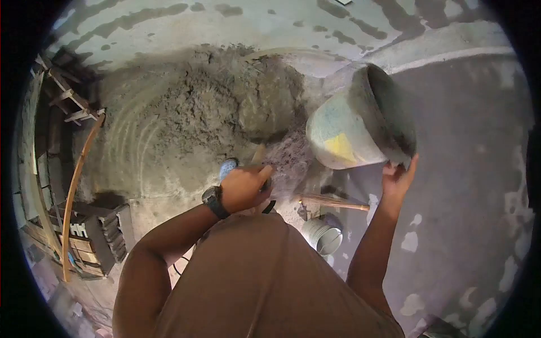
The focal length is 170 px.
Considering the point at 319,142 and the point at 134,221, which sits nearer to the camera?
the point at 319,142

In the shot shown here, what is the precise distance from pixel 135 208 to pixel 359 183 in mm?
1873

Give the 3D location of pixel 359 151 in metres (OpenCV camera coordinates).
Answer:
(0.243, -0.052, 0.460)

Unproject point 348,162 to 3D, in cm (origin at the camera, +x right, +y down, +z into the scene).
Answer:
(23.9, -2.2, 53.4)

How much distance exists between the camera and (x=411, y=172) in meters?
0.370

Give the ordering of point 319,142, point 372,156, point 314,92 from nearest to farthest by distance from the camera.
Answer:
point 372,156 < point 319,142 < point 314,92

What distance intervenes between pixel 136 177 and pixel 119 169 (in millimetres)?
207

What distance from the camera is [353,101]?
391mm

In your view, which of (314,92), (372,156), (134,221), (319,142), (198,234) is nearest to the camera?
(198,234)

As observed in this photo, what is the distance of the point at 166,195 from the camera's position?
1.170 meters

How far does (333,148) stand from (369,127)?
174 mm

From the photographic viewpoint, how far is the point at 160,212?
1.164 metres

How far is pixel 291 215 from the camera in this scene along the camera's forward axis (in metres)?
1.550

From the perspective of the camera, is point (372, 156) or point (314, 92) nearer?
point (372, 156)

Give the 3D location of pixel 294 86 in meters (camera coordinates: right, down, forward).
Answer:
(0.154, -0.690, 1.319)

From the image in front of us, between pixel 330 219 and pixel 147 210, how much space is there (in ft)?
5.705

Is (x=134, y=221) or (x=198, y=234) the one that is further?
(x=134, y=221)

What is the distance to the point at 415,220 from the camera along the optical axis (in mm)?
783

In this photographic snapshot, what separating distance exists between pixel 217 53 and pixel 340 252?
6.772 feet

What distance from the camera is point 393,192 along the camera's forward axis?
1.257 feet

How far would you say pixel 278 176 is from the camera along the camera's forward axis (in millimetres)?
1481

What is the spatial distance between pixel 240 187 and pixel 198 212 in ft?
0.374

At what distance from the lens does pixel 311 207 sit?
5.320 feet
